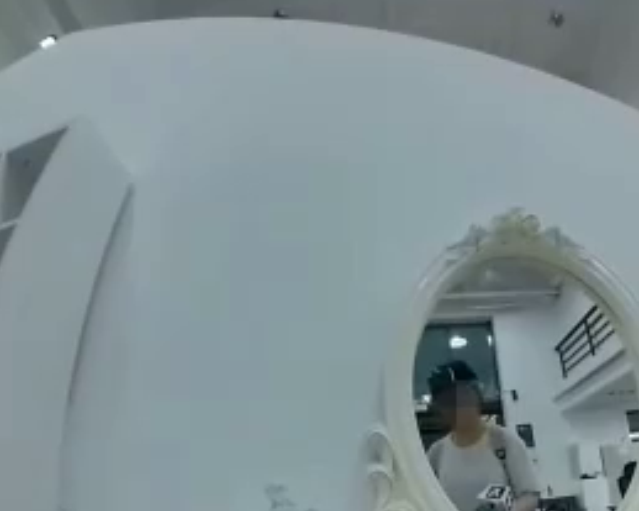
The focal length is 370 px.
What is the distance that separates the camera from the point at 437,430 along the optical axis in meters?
0.565

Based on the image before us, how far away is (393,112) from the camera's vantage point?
1.078 m

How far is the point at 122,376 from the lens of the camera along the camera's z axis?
788 millimetres

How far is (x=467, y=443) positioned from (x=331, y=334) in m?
0.327

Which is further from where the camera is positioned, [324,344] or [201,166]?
[201,166]

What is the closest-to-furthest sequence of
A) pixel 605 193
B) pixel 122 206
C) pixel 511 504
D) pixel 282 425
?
1. pixel 511 504
2. pixel 282 425
3. pixel 605 193
4. pixel 122 206

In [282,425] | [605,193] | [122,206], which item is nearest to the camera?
[282,425]

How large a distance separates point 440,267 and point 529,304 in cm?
20.2

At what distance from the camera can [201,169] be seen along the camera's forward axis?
1106mm

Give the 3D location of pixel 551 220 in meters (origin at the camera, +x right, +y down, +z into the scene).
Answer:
(0.517, -0.105, 0.759)

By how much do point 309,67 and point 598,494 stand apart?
1.473 metres

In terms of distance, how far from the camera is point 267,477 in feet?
1.923

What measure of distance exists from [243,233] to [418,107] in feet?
2.000

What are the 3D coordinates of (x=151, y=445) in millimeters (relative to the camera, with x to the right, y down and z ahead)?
(-352, 350, 679)

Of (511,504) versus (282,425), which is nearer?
(511,504)

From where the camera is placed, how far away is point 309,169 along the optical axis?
0.996 metres

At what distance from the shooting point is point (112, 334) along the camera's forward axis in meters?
0.859

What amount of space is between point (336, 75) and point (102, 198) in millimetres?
785

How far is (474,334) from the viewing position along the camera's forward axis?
0.656m

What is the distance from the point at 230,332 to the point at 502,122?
902 mm

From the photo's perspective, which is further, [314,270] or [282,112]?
[282,112]

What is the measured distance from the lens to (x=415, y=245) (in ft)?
2.577

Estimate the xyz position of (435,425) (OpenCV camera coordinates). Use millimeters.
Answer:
(192, 291, 571)
